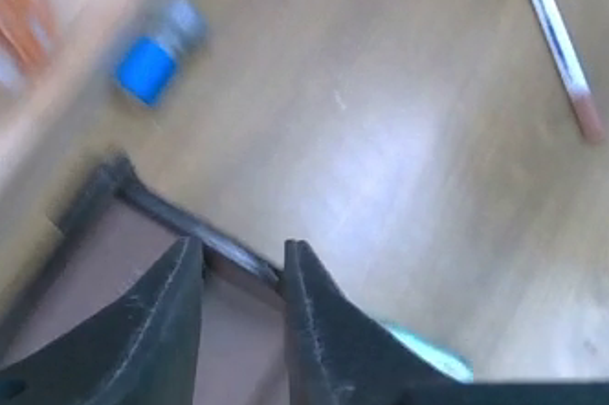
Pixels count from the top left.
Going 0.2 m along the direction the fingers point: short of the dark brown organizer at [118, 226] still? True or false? False
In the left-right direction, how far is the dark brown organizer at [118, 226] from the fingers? 5.4 cm to the left, more or less.
